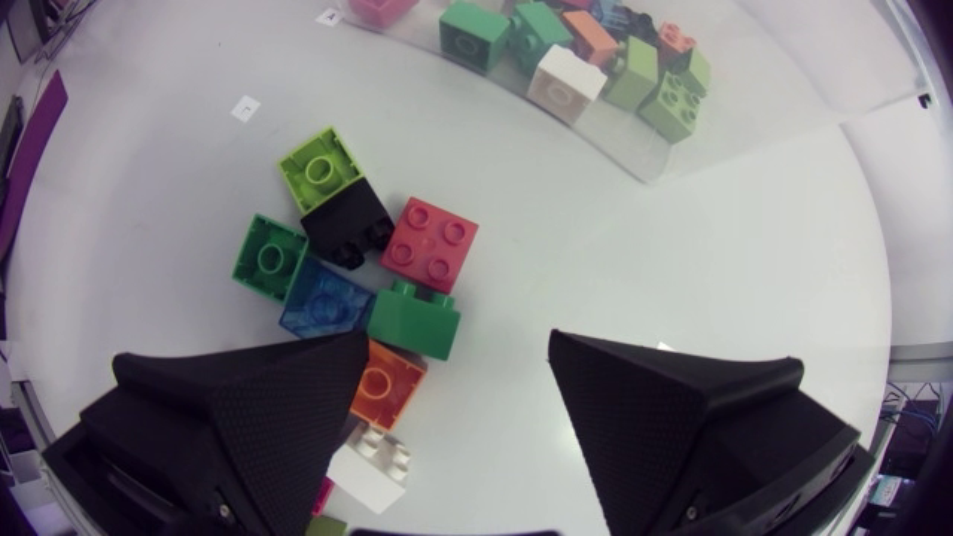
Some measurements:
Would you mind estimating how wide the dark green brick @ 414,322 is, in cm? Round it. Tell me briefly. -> Edge to edge, the dark green brick @ 414,322 spans 2 centimetres.
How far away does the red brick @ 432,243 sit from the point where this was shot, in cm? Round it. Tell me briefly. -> The red brick @ 432,243 sits 14 centimetres from the camera.
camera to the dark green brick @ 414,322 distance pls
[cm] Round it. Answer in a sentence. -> The dark green brick @ 414,322 is at a depth of 12 centimetres.
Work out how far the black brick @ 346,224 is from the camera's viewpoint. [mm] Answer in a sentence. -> The distance from the camera to the black brick @ 346,224 is 123 millimetres.
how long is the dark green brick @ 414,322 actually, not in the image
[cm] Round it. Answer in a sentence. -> The maximum extent of the dark green brick @ 414,322 is roughly 3 centimetres.
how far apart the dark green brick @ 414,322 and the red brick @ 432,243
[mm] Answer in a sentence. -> The red brick @ 432,243 lies at a distance from the dark green brick @ 414,322 of about 33 millimetres.
